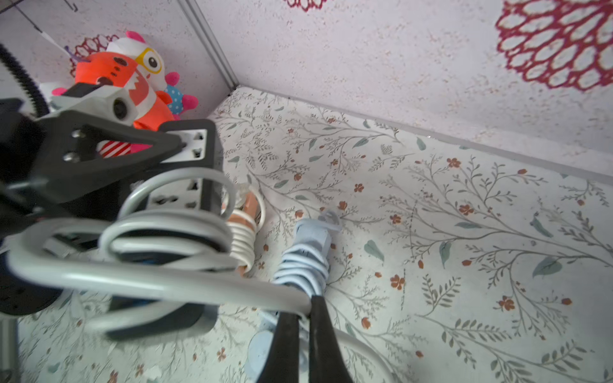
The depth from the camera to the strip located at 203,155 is 17.3 centimeters.
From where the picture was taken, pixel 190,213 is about 13.0 centimeters away.
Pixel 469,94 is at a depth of 32.9 centimeters.
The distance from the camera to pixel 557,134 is 29.6 centimeters.
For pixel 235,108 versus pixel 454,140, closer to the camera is pixel 454,140.
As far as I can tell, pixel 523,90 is 28.6 centimeters from the camera.
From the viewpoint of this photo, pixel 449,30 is 29.4 centimeters away.
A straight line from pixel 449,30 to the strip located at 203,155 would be 35.4 centimeters long.
